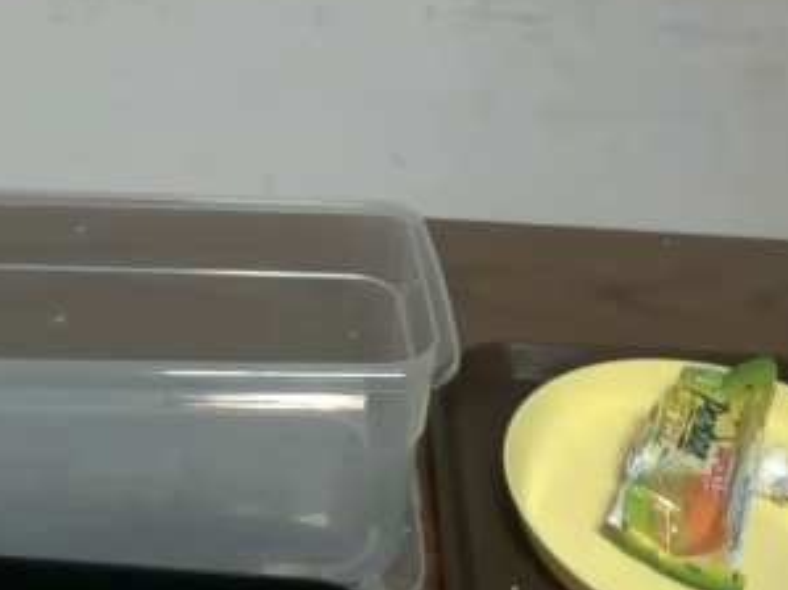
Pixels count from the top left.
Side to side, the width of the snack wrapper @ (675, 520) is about 5.0 cm.
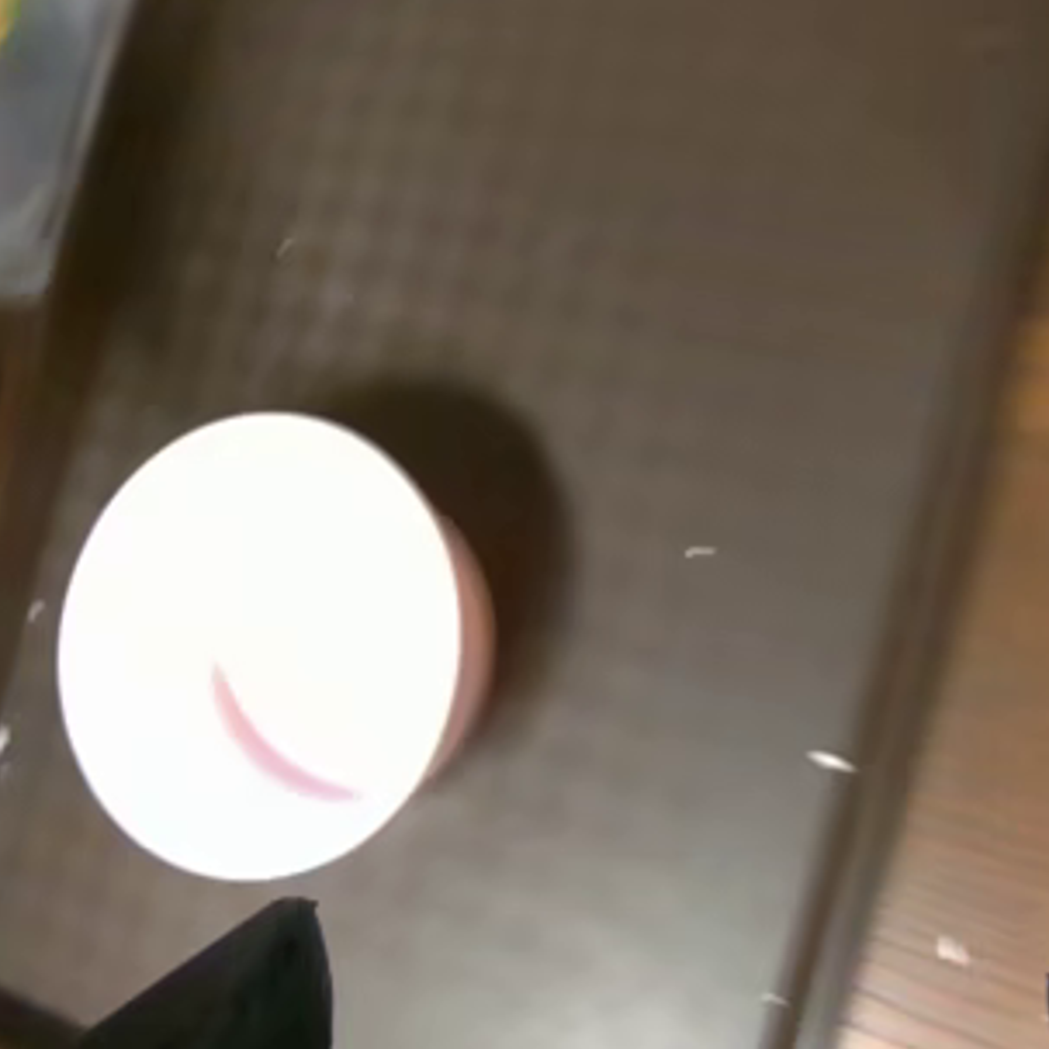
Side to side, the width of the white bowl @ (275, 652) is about 11.9 cm.
